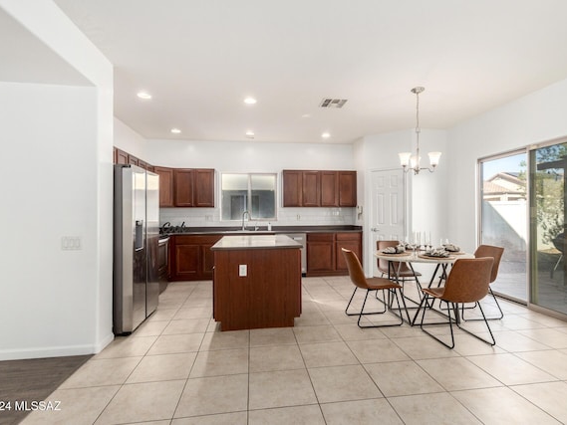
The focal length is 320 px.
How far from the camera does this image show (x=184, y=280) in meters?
5.86

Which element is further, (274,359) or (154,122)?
(154,122)

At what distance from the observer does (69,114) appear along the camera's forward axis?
287cm

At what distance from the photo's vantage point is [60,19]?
2430mm

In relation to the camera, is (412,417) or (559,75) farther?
(559,75)

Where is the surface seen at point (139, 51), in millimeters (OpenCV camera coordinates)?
(-1350, -1512, 3003)

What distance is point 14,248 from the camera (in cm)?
280

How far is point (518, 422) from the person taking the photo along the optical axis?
1.88m

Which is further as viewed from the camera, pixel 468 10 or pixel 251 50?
pixel 251 50

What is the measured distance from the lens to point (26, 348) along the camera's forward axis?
2.83 metres

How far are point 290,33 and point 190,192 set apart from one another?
4164mm

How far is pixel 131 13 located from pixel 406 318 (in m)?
4.04

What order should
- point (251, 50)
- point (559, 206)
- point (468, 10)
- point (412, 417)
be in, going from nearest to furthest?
point (412, 417)
point (468, 10)
point (251, 50)
point (559, 206)

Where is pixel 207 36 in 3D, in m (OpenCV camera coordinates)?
(-0.65, -1.52, 2.75)

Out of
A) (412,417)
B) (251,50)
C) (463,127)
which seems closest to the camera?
(412,417)

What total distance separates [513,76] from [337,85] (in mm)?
1941

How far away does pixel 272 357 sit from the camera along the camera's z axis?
2.76m

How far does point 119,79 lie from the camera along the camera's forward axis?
3.60m

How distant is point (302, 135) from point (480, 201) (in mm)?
3287

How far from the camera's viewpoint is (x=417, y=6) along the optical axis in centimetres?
230

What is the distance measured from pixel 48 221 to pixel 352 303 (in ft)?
11.7

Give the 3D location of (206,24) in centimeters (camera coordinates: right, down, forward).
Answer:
(-62, -153, 258)

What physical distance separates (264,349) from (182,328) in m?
1.09
